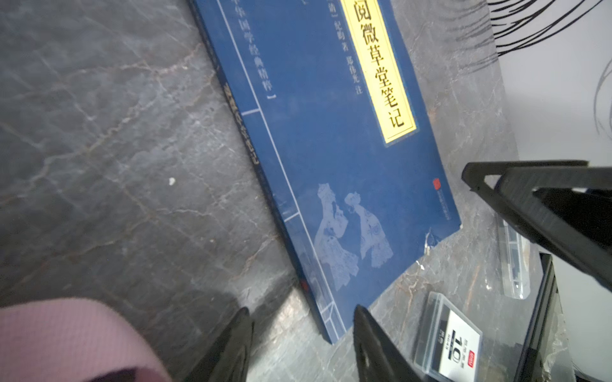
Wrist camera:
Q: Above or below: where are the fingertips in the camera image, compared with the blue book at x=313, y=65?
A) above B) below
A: B
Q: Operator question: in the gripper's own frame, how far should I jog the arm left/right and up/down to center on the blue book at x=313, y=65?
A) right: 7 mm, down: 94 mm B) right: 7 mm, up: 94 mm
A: B
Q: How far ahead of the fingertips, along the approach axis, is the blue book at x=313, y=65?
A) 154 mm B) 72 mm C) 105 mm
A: B
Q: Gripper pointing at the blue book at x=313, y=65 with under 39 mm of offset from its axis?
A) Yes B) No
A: B
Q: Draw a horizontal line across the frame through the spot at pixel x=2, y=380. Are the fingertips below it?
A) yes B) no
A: B
